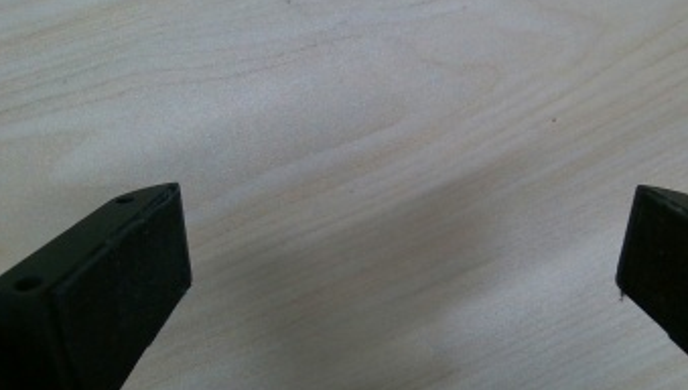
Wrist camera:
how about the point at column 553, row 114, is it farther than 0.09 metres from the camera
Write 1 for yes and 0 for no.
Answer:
1
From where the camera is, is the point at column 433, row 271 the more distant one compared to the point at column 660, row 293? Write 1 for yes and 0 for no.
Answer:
1
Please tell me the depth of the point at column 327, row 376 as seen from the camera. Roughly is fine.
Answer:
Somewhere near 0.12 metres.
